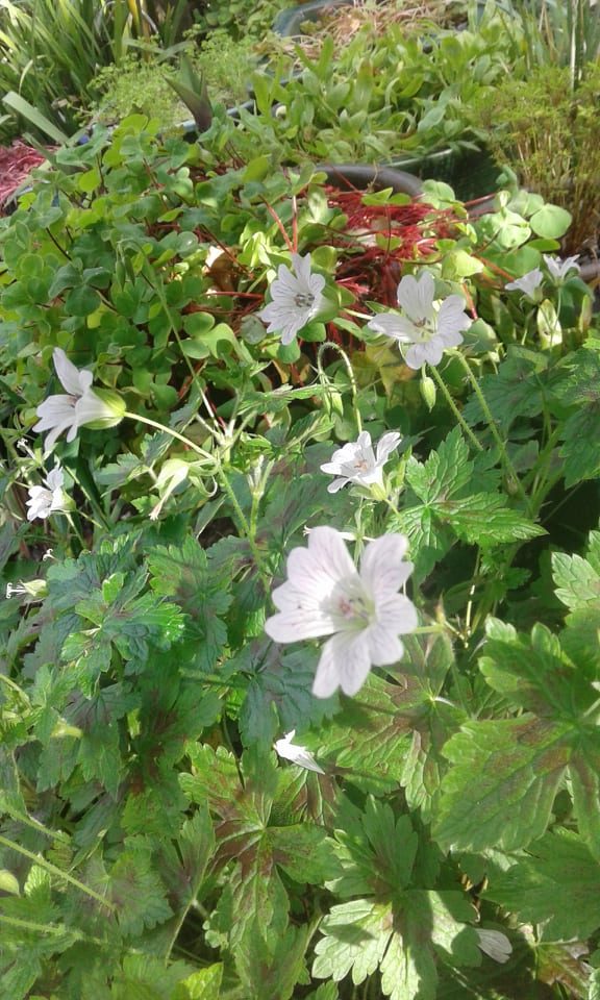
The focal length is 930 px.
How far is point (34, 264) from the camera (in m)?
0.372
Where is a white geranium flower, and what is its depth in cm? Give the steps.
Location: (344, 606)
Opposite edges: (340, 533), (342, 690)
Apparent span = √((342 - 340)² + (690 - 533)²) = 157 px
Real span ≈ 3.4 cm
Depth = focal length × real span / apparent span = 930 × 3.4 / 157 = 20.1 cm
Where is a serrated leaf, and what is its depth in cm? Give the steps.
Location: (501, 782)
Opposite edges: (448, 847), (550, 722)
Apparent span = √((550 - 448)² + (847 - 722)²) = 161 px
Real span ≈ 3.6 cm
Depth = focal length × real span / apparent span = 930 × 3.6 / 161 = 20.8 cm
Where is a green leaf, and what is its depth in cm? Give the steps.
Location: (253, 838)
Opposite edges: (220, 750), (284, 927)
Apparent span = √((284 - 220)² + (927 - 750)²) = 188 px
Real span ≈ 5.2 cm
Depth = focal length × real span / apparent span = 930 × 5.2 / 188 = 25.7 cm
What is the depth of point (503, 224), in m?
0.406
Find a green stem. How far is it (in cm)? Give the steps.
Location: (495, 430)
Opposite edges: (459, 351), (528, 511)
Apparent span = √((528 - 459)² + (511 - 351)²) = 174 px
Real span ≈ 5.3 cm
Depth = focal length × real span / apparent span = 930 × 5.3 / 174 = 28.3 cm
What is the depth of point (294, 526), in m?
0.275
